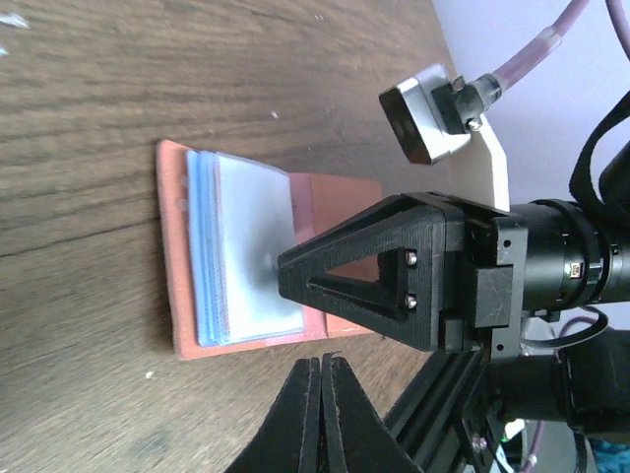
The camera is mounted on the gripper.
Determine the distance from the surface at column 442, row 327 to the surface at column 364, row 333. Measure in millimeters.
112mm
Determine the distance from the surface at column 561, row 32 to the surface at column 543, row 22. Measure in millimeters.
497mm
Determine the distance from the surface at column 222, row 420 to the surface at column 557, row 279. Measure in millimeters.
173mm
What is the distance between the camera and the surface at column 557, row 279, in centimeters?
18.1cm
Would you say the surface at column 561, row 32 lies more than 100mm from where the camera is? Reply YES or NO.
YES
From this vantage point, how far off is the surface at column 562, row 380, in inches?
13.6in
